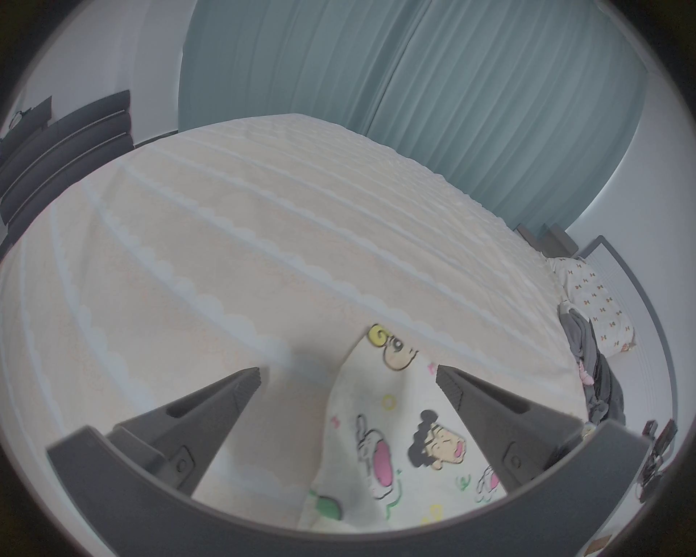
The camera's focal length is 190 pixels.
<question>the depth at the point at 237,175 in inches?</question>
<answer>9.1</answer>
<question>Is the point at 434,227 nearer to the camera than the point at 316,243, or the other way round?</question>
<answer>point at 316,243</answer>
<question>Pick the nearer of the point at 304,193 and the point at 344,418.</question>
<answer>point at 344,418</answer>
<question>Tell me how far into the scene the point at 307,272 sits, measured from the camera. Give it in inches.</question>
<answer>6.7</answer>
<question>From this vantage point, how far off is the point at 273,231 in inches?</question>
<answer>7.3</answer>
